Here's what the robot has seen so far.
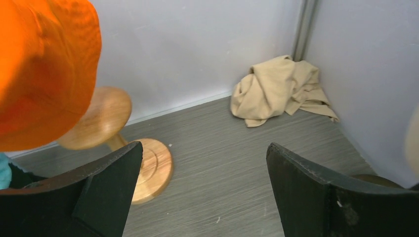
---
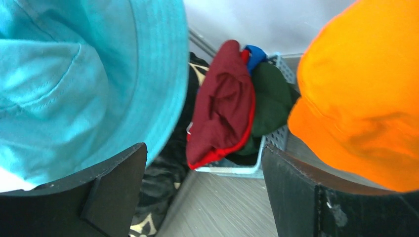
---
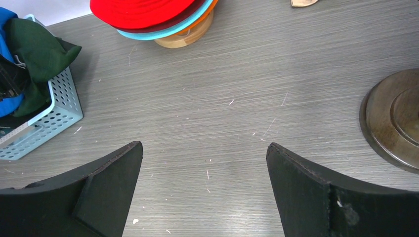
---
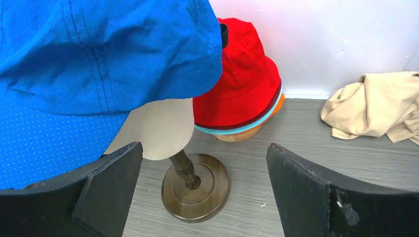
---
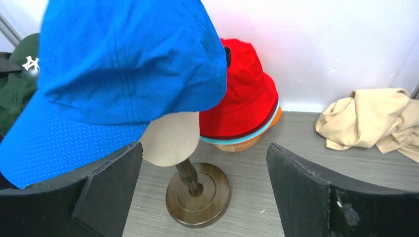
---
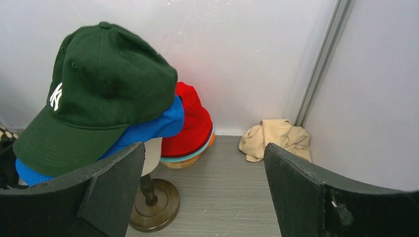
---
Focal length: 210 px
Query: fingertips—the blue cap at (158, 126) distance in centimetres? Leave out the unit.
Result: 19.3
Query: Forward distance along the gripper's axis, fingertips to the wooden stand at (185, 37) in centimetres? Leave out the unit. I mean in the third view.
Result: 32.5
